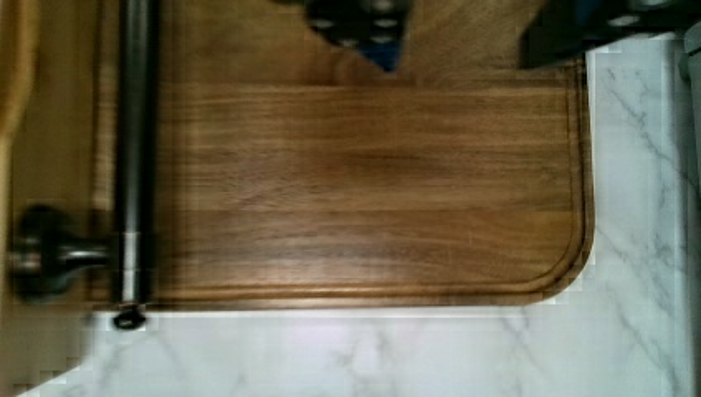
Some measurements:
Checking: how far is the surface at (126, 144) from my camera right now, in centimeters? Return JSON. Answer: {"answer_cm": 26.9}
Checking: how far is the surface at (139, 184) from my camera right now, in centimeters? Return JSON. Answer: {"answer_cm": 26.8}
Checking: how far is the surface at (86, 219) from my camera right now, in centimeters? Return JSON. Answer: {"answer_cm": 32.2}
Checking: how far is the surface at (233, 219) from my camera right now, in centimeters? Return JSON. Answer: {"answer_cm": 33.7}
